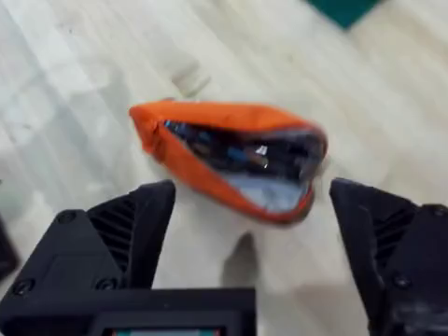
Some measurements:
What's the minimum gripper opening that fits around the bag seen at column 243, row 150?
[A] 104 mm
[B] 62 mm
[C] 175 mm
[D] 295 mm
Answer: [A]
